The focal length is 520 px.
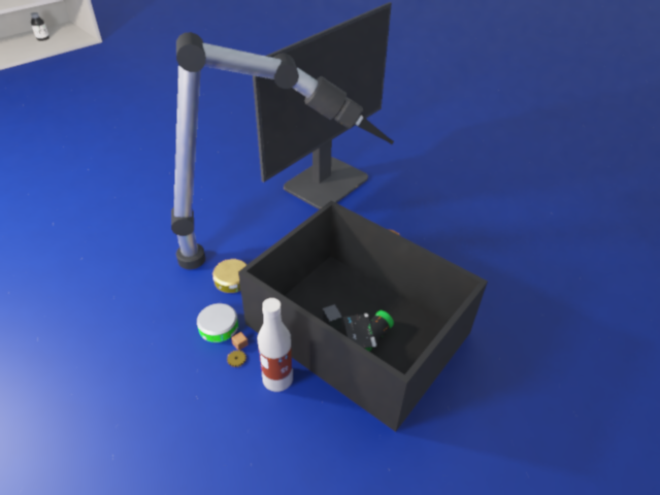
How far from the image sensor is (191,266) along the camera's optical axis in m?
1.259

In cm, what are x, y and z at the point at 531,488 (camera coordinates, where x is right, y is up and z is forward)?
(35.3, -42.2, 90.7)

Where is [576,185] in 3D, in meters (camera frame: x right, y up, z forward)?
(0.745, 0.188, 1.559)

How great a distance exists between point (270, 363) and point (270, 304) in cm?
13.8

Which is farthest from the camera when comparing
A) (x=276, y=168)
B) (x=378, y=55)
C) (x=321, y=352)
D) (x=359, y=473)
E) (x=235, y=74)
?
(x=235, y=74)

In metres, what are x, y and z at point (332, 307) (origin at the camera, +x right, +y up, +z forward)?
(0.006, -0.133, 1.138)

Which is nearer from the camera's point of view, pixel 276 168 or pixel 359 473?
pixel 359 473

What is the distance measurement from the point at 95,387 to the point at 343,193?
2.659ft

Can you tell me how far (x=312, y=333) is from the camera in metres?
0.975

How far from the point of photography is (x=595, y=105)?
1.923 meters

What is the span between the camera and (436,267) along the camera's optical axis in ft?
3.569

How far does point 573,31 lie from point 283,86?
1989mm

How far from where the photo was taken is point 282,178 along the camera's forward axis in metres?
1.551

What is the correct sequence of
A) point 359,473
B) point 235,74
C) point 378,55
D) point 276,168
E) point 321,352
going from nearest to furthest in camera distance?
1. point 359,473
2. point 321,352
3. point 276,168
4. point 378,55
5. point 235,74

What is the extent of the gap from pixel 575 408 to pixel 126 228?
3.766ft

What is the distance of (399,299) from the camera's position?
1.212 meters

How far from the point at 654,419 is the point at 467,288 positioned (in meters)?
0.433

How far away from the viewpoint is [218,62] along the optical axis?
0.964 metres

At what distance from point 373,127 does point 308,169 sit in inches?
18.98

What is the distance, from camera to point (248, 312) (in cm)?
111.2

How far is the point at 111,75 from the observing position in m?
2.017

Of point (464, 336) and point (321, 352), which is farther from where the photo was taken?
point (464, 336)

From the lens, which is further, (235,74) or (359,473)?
(235,74)
